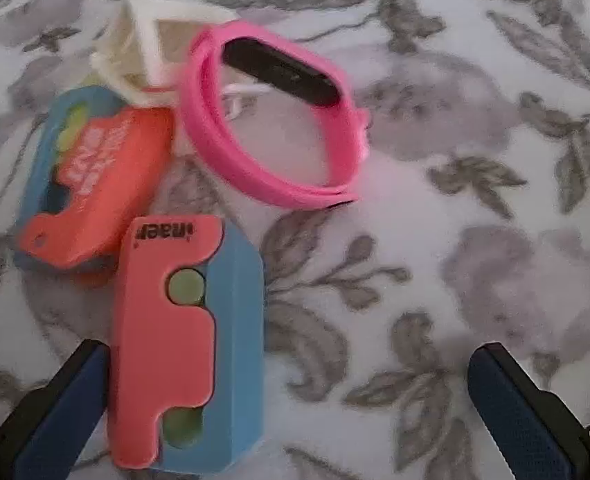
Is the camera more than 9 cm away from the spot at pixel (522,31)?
yes
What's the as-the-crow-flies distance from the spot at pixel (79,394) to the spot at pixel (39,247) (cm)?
5.1 cm
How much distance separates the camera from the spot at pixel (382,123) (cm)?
14.2 cm
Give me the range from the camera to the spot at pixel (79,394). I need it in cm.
8.6 cm
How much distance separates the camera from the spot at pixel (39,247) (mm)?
112 mm
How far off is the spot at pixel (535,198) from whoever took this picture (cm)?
12.8 cm
